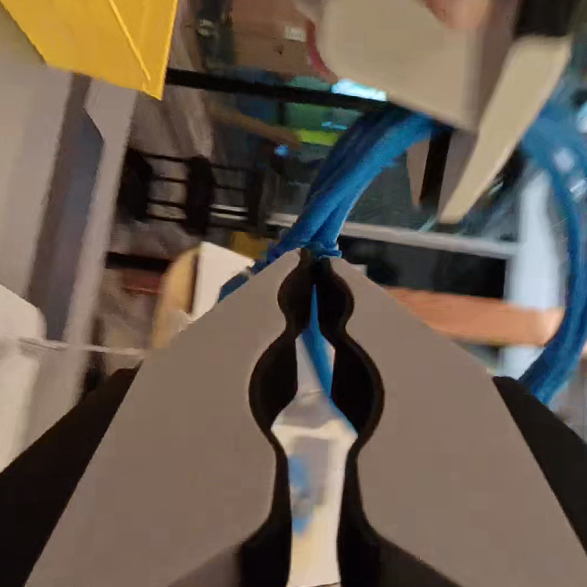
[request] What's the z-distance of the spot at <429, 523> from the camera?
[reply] around 7.0 cm
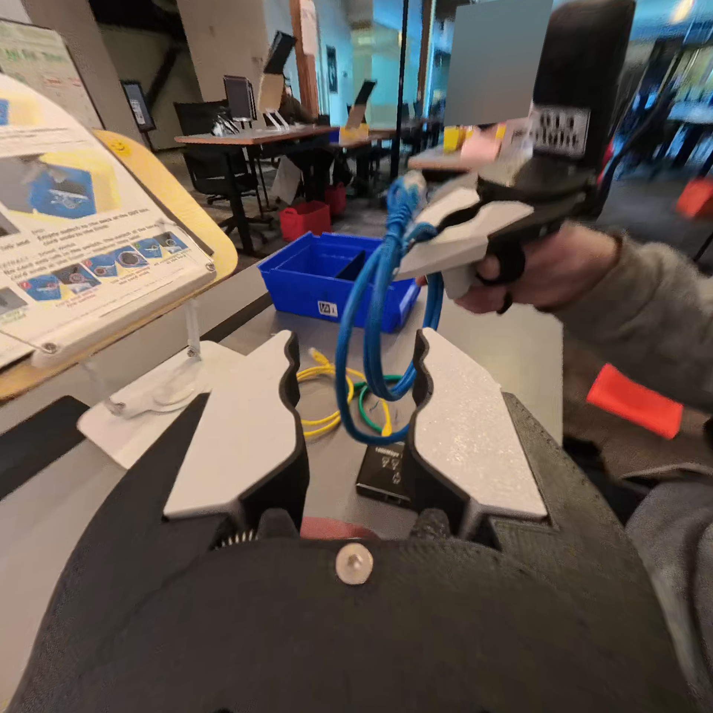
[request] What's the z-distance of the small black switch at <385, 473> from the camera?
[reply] around 32.7 cm
